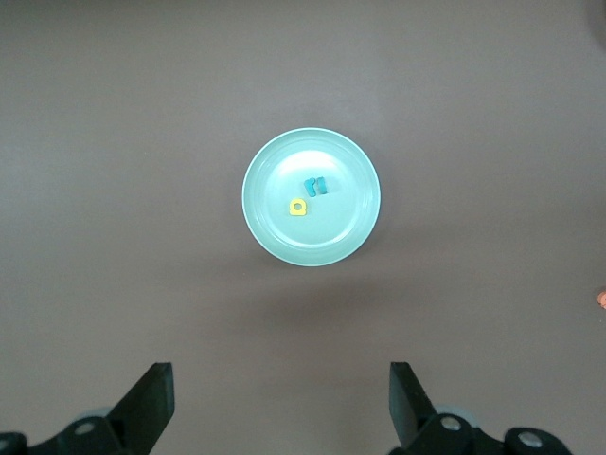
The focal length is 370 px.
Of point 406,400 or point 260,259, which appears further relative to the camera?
point 260,259

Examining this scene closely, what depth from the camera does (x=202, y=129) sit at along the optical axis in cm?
54.0

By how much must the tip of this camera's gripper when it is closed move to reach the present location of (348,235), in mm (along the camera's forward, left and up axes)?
(382, -74, 56)

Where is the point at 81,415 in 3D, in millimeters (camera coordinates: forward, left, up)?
(628, 387, -317)

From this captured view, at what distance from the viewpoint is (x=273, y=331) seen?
58.5 centimetres

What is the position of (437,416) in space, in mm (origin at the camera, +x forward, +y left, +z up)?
(110, -40, -56)

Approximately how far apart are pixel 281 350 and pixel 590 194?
522mm

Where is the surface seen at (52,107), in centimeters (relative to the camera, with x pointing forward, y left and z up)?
(54.2, 37.8, 18.5)

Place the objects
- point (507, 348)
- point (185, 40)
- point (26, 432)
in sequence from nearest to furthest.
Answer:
point (185, 40) → point (507, 348) → point (26, 432)

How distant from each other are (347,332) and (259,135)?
33.2 centimetres

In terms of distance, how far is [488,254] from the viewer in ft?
1.82

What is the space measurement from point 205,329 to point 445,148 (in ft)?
1.51

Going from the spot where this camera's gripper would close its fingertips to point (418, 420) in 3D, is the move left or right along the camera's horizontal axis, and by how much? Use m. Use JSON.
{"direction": "right", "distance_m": 0.045}

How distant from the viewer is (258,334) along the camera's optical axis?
23.11 inches

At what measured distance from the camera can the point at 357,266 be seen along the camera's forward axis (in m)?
0.56

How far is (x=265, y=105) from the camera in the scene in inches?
20.93

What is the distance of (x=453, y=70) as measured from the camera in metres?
0.52

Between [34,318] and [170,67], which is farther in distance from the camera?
[34,318]

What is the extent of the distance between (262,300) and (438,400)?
1.084ft

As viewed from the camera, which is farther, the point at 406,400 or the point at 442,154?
the point at 442,154

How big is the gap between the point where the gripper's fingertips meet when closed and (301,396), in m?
0.48

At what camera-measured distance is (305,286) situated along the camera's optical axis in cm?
57.2

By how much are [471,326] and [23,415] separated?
76.3cm

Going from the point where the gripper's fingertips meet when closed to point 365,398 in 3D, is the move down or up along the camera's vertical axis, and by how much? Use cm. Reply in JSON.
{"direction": "down", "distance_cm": 21.1}

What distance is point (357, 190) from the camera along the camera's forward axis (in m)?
0.54

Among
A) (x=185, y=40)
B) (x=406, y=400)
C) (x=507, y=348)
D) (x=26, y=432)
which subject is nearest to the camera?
(x=406, y=400)

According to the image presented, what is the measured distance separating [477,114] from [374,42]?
17.9cm
